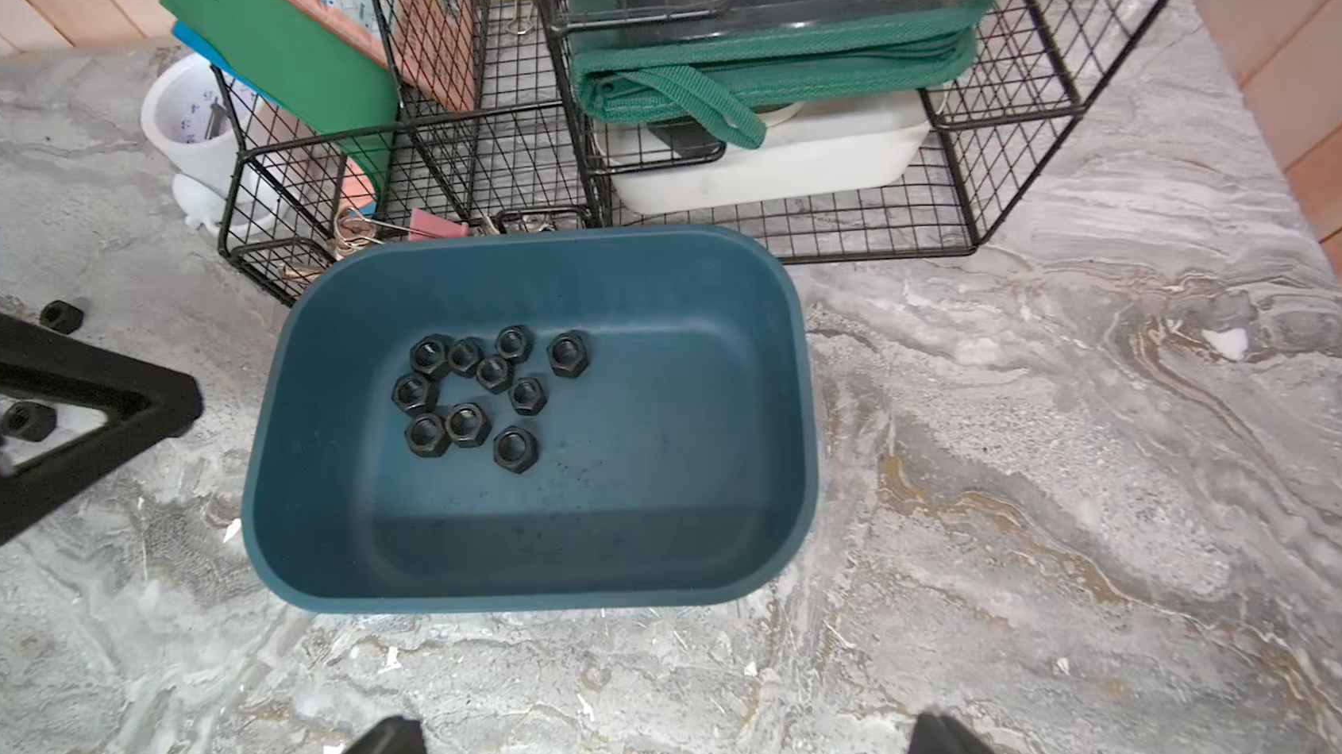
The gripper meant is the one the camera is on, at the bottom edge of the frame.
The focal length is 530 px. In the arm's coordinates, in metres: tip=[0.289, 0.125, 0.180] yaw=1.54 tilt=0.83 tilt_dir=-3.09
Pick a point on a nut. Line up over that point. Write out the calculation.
Nut: at (514, 444)
Spot straight below the gripper: (709, 692)
Error right in the picture ~ -0.106 m
Error up in the picture ~ 0.117 m
Picture right, in the arm's axes = (cos(yaw), sin(yaw)) = (cos(1.54), sin(1.54)) = (0.031, 1.000)
Picture up, in the arm's axes = (-sin(yaw), cos(yaw)) = (-1.000, 0.031)
Move = error right * picture right + error up * picture up = -0.106 * (0.031, 1.000) + 0.117 * (-1.000, 0.031) = (-0.120, -0.102) m
Target = tip + move = (0.289, 0.125) + (-0.120, -0.102) = (0.169, 0.023) m
Length of the move = sqrt((-0.120)**2 + (-0.102)**2) = 0.157 m
Lined up before moving (within 0.02 m)? 0.157 >= 0.02, so no
